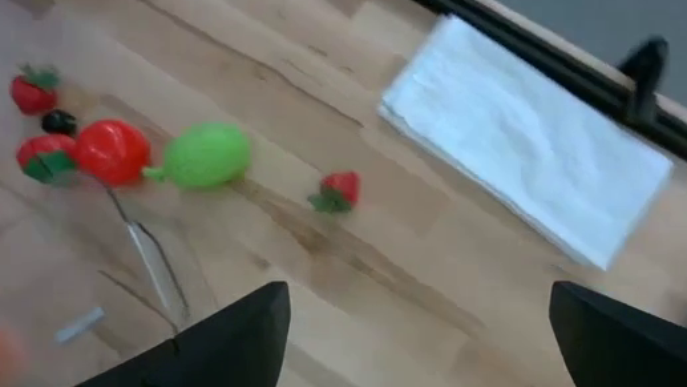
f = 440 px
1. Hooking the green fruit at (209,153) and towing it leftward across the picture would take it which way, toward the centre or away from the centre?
away from the centre
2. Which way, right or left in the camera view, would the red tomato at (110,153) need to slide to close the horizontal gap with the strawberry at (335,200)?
right
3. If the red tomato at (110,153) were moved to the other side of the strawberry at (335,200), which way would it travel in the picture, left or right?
right
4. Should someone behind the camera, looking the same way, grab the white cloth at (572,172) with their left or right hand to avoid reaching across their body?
right
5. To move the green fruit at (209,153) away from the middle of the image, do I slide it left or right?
left
